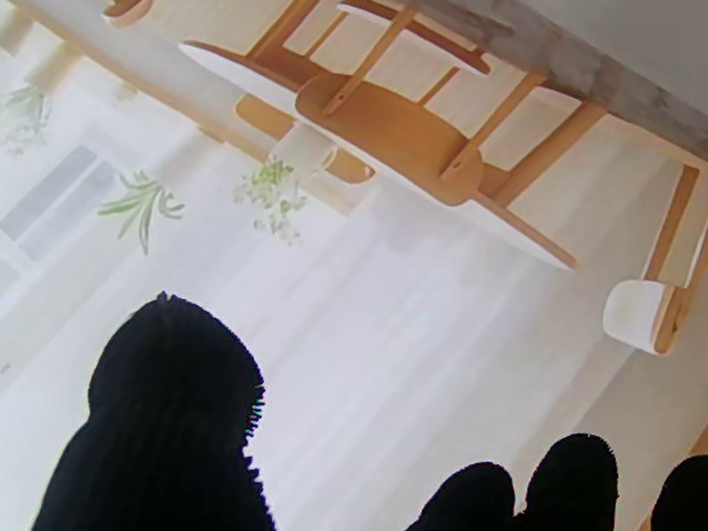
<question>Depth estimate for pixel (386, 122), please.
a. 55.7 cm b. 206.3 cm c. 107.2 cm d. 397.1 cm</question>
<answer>a.</answer>
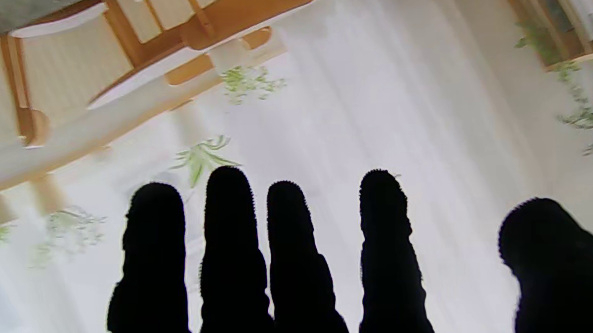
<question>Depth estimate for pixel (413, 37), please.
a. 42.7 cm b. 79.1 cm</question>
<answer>a.</answer>
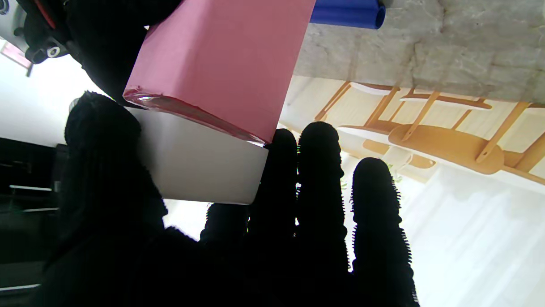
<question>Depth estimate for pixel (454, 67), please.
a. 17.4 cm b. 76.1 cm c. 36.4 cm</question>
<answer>c.</answer>
